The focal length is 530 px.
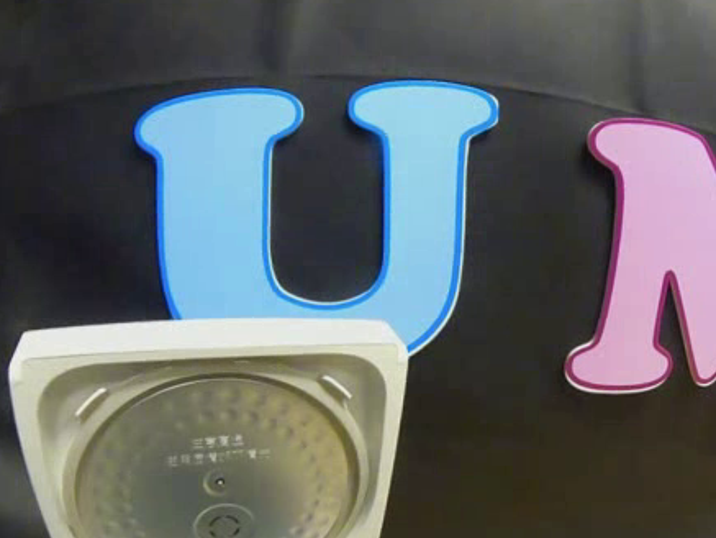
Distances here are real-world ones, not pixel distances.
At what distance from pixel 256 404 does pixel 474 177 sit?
291mm

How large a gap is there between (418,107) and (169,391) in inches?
13.38

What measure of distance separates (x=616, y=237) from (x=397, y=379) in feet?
0.866

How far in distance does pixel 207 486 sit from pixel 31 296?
0.370 metres

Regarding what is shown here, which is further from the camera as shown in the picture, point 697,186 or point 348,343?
point 697,186

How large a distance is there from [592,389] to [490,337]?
12.1 cm

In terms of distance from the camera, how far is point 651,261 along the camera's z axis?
0.435m

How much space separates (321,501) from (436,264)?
0.820 feet

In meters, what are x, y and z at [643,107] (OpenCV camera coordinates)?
(0.258, -0.193, 0.429)

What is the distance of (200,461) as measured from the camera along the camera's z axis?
29.5cm

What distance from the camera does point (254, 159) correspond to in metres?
0.477

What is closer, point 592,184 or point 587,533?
point 592,184

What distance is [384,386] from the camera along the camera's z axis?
33.0 centimetres

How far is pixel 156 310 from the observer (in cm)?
49.9

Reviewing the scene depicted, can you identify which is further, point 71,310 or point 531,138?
point 71,310

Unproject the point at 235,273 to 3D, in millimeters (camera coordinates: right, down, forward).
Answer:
(-115, 1, 486)

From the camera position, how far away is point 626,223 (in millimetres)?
435

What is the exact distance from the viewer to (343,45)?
1.529 ft

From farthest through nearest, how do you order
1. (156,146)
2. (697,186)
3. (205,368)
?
(156,146) > (697,186) > (205,368)

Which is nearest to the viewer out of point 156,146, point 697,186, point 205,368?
point 205,368

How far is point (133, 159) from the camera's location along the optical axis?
48.9 centimetres

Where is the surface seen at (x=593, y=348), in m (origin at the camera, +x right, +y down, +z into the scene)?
(0.223, 0.077, 0.456)

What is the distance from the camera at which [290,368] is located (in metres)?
0.312
